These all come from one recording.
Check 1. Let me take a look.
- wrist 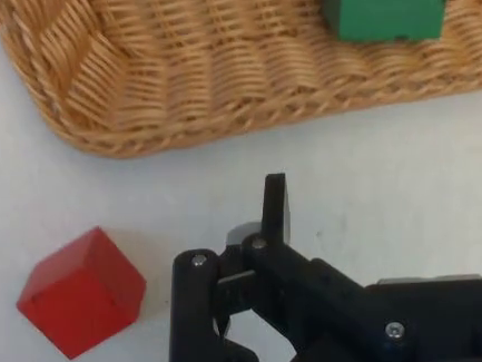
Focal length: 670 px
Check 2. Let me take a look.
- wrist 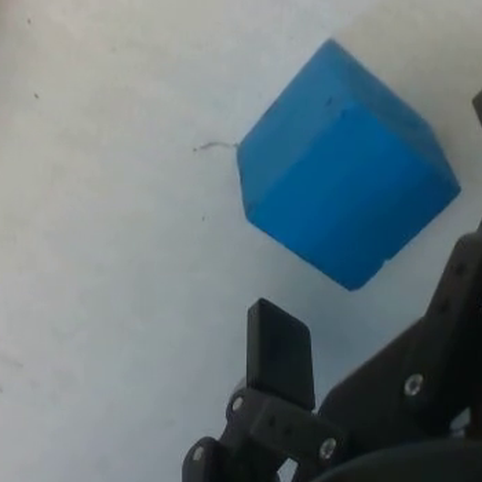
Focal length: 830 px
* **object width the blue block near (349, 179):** 0.07 meters
